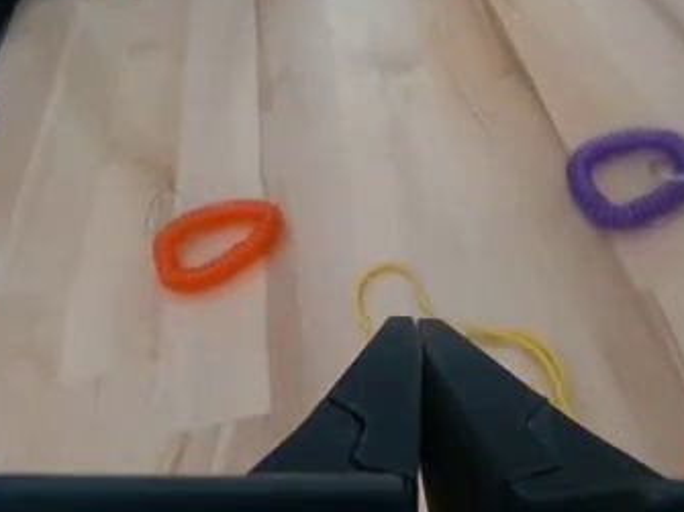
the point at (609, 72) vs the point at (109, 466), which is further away Looks like the point at (609, 72).
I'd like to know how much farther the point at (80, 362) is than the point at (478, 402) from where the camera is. Estimated 20.8 centimeters.
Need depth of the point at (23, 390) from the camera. Roughly 28.1 centimeters from the viewpoint.
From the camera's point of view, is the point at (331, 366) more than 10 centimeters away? yes
